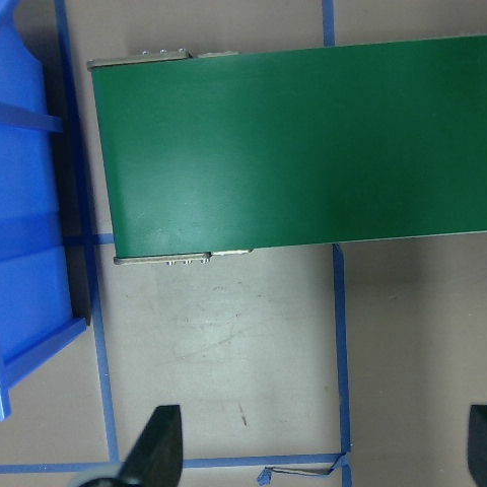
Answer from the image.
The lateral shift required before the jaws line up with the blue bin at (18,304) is 23.1 cm to the left.
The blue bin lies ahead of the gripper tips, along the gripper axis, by 21.0 cm.
